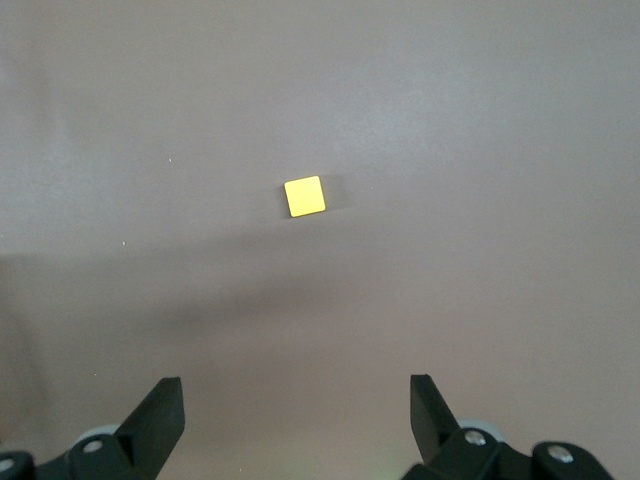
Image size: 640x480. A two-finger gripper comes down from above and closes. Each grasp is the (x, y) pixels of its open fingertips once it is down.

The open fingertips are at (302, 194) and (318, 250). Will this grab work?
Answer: No

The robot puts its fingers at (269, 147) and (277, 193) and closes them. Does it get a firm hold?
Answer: No

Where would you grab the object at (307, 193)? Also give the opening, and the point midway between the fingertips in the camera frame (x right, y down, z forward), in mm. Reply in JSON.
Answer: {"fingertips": [[283, 200], [329, 190]], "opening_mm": 70, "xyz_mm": [-24, -69, 585]}

